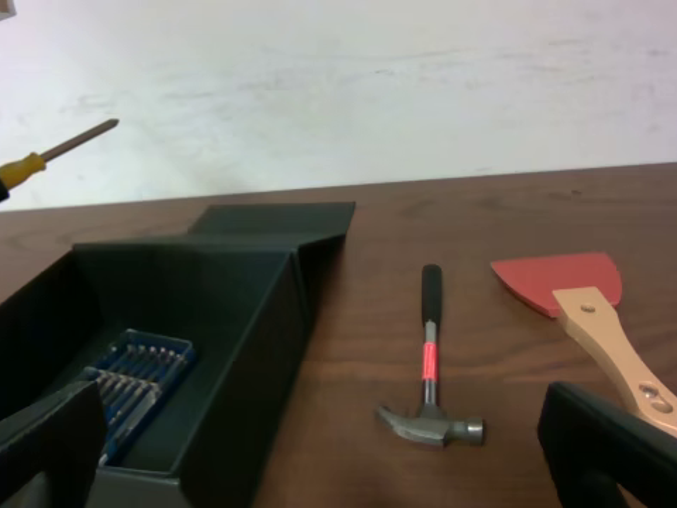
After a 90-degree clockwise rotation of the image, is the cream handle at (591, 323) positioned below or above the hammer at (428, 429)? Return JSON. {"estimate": "below"}
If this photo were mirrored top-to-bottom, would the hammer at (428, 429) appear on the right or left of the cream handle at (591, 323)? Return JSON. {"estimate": "left"}
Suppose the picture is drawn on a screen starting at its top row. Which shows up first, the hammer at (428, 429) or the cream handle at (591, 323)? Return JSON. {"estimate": "the cream handle"}
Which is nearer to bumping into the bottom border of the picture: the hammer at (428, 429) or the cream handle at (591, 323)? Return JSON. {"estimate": "the hammer"}
